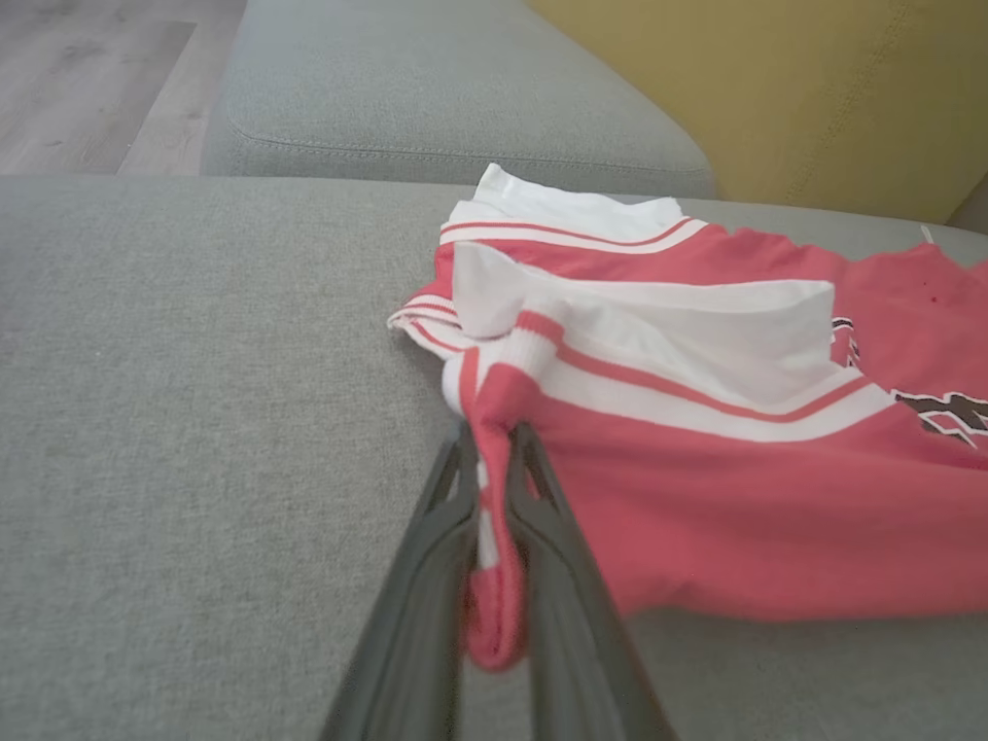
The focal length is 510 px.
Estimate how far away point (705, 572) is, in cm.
12.4
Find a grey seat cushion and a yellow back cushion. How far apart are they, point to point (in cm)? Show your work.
Grey seat cushion: pixel (410, 91), depth ≈ 49.2 cm
Yellow back cushion: pixel (853, 104), depth ≈ 49.4 cm
Difference across the image ≈ 44.7 cm
Depth difference = 49.4 - 49.2 = 0.2 cm
Straight-line distance = sqrt(difference across the image^2 + depth difference^2) = sqrt(44.7^2 + 0.2^2) = 44.7 cm
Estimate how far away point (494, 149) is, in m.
0.485
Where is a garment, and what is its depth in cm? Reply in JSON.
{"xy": [840, 438], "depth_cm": 15.3}
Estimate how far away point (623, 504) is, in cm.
12.4
